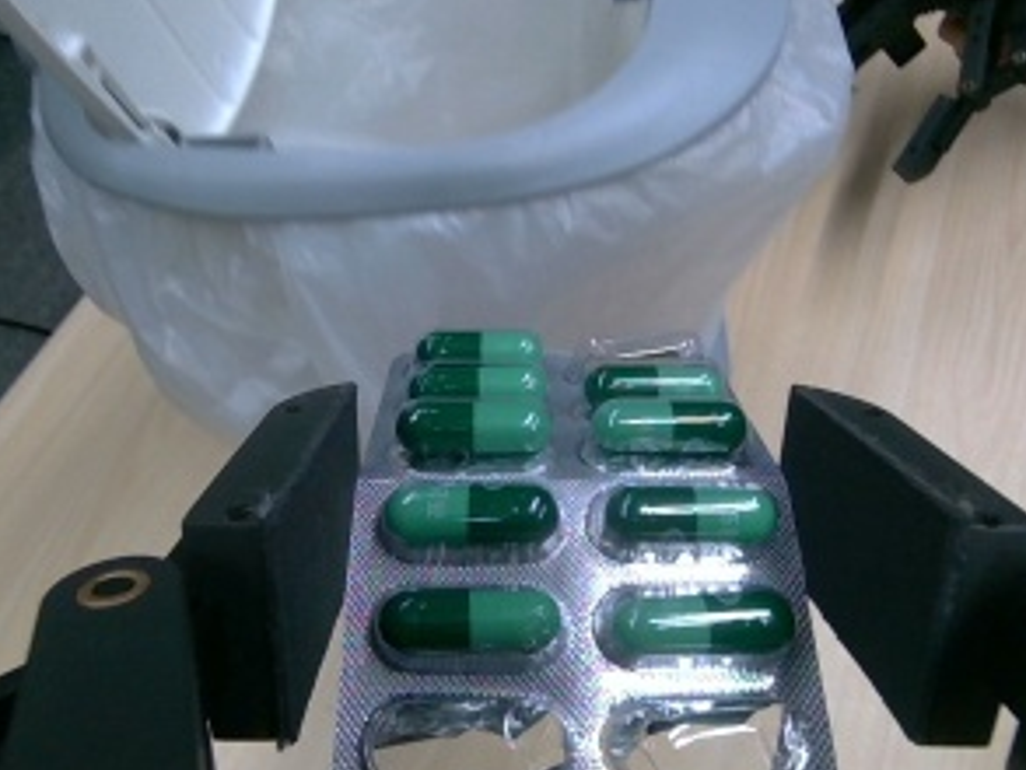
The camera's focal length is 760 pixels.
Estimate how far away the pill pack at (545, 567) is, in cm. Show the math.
True span ≈ 5.0 cm
Opposite edges: (350, 569), (798, 565)
Apparent span = √((798 - 350)² + (569 - 565)²) = 448 px
Depth = focal length × true span / apparent span = 760 × 5.0 / 448 = 8.5 cm
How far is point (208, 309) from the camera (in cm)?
21.1
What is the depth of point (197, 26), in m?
0.222
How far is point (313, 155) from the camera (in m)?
0.176
